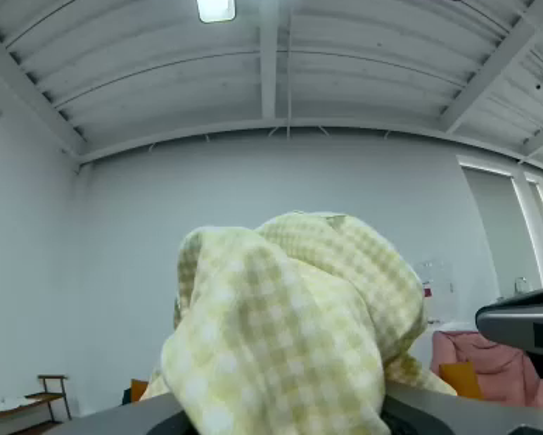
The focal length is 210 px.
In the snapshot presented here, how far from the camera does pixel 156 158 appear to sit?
187.0 centimetres

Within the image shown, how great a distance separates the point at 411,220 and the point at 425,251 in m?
0.29

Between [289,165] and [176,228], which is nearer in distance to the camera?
[176,228]

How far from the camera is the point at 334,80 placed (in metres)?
1.64

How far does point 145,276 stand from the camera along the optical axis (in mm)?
1404

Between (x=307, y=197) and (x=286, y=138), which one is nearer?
(x=307, y=197)

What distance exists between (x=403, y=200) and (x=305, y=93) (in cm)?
123.3

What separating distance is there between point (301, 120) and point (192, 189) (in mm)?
1085

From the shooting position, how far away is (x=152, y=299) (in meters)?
1.33

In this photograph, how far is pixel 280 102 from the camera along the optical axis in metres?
1.81

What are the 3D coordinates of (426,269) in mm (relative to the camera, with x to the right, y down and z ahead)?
(1077, 314, 1220)

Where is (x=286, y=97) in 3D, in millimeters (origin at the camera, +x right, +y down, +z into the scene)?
(112, -1030, 1785)

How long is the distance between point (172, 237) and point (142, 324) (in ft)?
2.19

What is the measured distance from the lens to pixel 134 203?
1.67 meters

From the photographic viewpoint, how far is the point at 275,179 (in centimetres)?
175.7

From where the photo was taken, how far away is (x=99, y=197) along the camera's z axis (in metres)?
1.71

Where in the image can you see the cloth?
(289,375)
